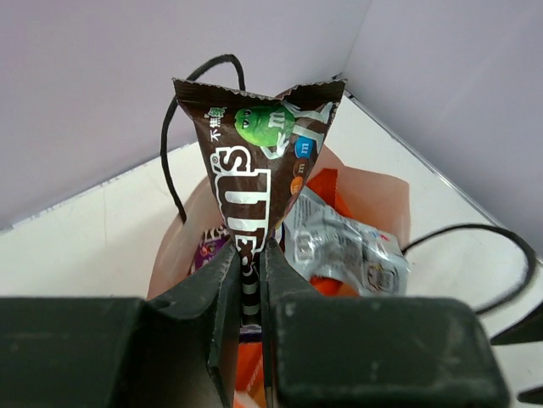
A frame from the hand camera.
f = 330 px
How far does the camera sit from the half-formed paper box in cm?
Not in view
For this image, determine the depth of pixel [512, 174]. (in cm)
59.2 cm
